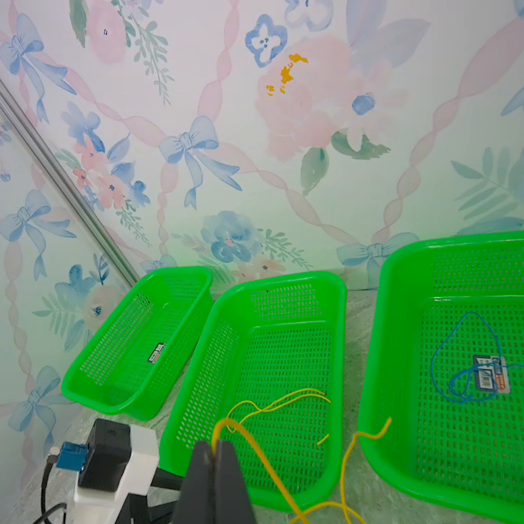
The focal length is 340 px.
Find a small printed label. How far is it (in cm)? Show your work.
Pixel: (492, 380)
Edges: (490, 355), (493, 392)
Apparent size = √((493 − 490)² + (392 − 355)²) = 37 px
Real size ≈ 4.8 cm
Distance from the camera = focal length × real size ÷ apparent size = 340 × 4.8 ÷ 37 = 44.1 cm
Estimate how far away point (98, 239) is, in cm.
96.5
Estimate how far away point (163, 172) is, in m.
0.745
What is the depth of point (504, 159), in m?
0.467
